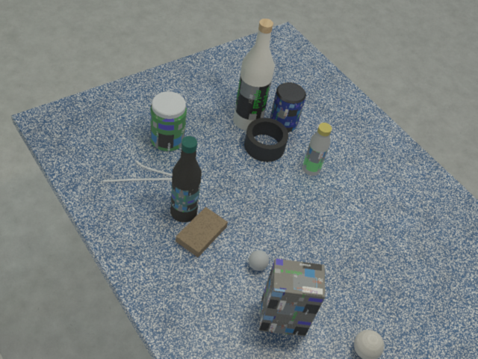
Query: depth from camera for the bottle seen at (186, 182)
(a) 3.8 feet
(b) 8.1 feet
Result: (a)
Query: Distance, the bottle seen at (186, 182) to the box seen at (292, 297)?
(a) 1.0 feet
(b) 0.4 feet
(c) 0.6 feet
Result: (a)
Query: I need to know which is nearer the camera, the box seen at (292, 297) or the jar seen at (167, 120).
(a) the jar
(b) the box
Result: (b)
